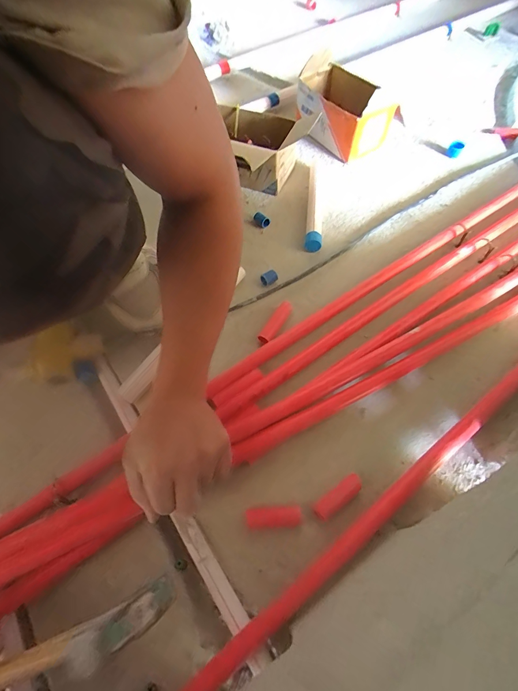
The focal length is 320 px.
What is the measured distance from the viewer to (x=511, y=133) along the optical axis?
709 millimetres

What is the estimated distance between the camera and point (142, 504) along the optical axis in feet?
1.016

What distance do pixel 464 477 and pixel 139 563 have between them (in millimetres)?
378

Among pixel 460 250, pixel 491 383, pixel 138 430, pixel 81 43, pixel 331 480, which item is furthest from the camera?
pixel 460 250

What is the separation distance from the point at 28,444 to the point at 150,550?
212mm

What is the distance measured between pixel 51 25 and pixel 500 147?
0.866 meters

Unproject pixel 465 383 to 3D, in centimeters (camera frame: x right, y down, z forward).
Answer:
(27.5, 5.1, 42.8)

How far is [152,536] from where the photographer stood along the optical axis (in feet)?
1.177

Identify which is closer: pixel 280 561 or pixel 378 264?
pixel 280 561

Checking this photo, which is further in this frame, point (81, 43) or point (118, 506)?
point (118, 506)

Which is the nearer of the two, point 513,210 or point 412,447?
point 412,447

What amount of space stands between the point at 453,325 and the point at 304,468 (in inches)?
11.13

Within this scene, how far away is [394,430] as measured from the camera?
0.408 metres

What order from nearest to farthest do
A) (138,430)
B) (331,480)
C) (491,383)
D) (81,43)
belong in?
1. (81,43)
2. (138,430)
3. (331,480)
4. (491,383)

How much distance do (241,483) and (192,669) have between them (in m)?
0.168

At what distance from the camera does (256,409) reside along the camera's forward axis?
39.4 centimetres

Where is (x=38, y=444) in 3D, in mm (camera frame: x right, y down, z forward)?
(-282, 126, 412)

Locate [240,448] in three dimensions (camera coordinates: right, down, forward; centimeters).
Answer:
(-2.1, 12.0, 37.6)

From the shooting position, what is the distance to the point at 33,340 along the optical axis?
0.429m

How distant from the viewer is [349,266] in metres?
0.519

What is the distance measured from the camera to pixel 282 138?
58.7 centimetres

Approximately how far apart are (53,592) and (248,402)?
283mm

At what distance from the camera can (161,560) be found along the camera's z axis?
0.346m
